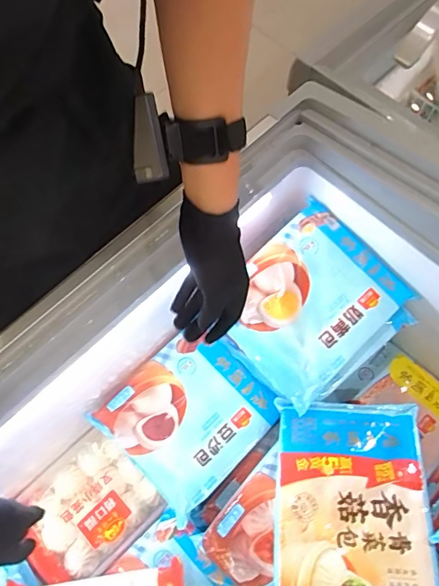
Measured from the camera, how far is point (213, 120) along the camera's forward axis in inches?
13.73

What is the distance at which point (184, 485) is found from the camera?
59.8cm

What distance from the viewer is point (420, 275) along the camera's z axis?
57.3 centimetres

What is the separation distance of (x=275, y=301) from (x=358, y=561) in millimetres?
331

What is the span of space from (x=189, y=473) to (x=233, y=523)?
0.283 feet

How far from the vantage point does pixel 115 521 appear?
0.647 meters

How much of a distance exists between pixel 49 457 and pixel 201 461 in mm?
221

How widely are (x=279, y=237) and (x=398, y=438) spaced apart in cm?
31.5

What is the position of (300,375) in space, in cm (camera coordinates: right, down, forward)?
(10.8, 10.9, 57.3)

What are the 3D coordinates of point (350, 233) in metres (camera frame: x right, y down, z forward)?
(0.188, -0.085, 0.619)

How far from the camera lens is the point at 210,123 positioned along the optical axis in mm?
349

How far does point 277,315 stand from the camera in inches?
23.50

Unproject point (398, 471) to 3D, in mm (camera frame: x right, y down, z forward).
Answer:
(230, 229, 552)

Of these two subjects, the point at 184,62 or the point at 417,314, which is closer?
the point at 184,62

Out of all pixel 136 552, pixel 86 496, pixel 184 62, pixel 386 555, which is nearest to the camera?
pixel 184 62

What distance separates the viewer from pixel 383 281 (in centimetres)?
60.0

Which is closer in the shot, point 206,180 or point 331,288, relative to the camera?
point 206,180

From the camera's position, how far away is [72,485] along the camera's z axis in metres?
0.676

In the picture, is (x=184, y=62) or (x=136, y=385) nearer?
(x=184, y=62)

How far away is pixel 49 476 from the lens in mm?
662

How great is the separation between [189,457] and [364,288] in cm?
34.1

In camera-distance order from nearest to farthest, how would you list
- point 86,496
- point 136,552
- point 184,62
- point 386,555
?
1. point 184,62
2. point 386,555
3. point 136,552
4. point 86,496

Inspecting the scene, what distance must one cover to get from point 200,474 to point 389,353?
1.216ft
